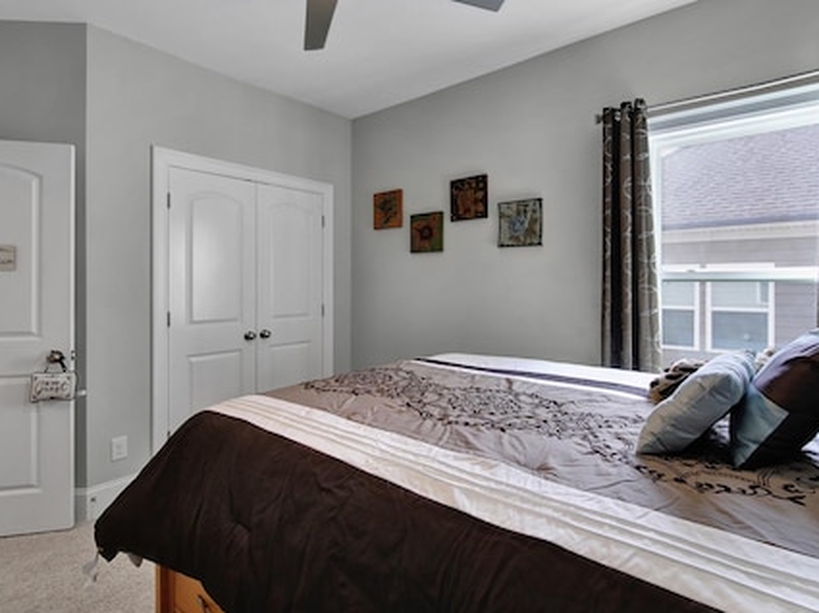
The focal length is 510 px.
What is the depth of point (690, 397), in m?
1.121
